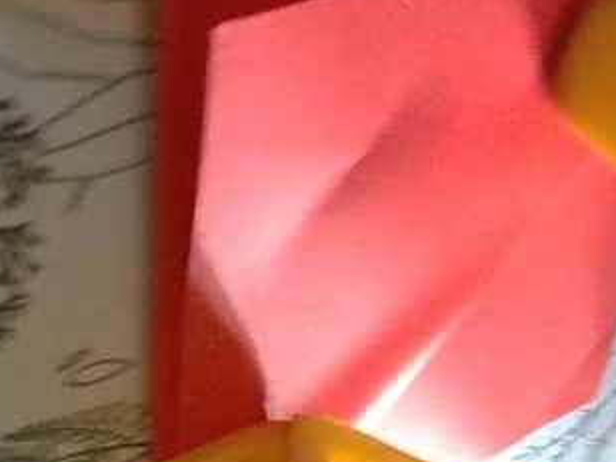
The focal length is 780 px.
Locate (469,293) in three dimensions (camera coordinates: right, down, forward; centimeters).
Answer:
(2.1, 0.8, 10.5)

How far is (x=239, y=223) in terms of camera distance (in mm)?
72

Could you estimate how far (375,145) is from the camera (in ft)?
0.256

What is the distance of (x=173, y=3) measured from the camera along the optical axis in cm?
5.5

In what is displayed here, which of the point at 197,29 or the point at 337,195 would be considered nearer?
the point at 197,29

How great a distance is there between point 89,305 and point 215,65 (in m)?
0.023

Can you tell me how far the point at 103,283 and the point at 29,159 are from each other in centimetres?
1.5

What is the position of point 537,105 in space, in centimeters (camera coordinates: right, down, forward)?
(2.7, -1.5, 9.2)

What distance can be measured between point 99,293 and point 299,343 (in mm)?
28

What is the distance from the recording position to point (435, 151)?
0.085 m

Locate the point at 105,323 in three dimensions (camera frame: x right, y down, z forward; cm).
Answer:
(-1.8, 0.8, 6.8)

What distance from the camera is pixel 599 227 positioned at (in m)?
0.120

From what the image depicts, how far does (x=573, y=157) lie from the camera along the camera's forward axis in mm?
104

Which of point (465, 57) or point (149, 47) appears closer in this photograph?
point (149, 47)

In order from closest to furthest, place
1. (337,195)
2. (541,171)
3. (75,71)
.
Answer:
(75,71)
(337,195)
(541,171)

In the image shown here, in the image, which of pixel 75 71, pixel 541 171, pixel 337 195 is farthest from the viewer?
pixel 541 171

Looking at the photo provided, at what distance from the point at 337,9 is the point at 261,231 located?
0.072 feet

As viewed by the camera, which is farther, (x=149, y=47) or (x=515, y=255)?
(x=515, y=255)

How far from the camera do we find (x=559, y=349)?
0.443ft

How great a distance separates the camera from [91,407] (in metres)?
0.073

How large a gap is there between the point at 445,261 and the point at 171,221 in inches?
1.67

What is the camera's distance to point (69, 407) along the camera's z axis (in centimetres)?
7.1

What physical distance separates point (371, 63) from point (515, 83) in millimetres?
23
